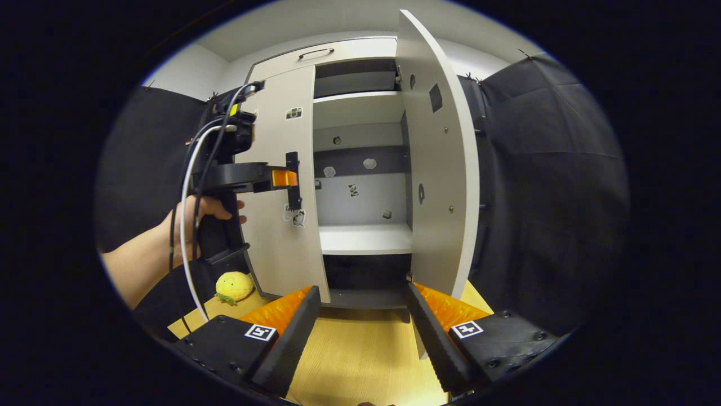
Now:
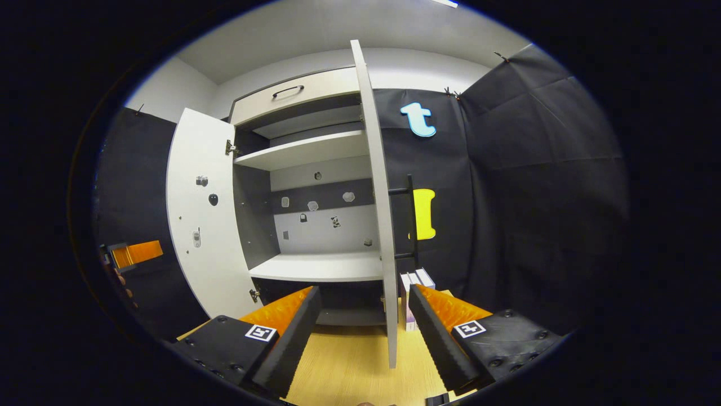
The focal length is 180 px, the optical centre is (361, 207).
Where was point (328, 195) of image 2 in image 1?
[347, 161]
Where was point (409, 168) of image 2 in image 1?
hidden
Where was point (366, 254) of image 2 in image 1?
[387, 227]
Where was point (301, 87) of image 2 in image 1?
[330, 49]
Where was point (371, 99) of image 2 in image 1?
[437, 45]
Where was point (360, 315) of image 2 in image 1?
[375, 297]
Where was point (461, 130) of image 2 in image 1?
[482, 114]
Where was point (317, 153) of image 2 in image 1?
[342, 114]
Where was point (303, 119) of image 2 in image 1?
[327, 82]
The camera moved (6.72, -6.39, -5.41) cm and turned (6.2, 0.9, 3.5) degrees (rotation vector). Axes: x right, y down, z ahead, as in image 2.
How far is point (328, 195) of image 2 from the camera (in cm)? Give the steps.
Match in image 1: (347, 161)
Lens distortion: too large to triangulate
Depth ~ 74.4 cm
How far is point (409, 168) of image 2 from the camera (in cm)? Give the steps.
Match in image 1: hidden, so can't triangulate
Depth ~ 93.5 cm
